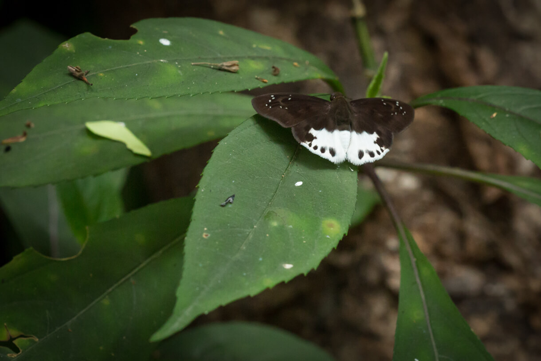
The small dark debris on leaf at (223, 65) — depth? Tell me briefly. Approximately 13.6 cm.
Can you tell me whether the small dark debris on leaf at (223, 65) or the butterfly at (337, 123) is the bigger object? Tell me briefly. The butterfly, in real size.
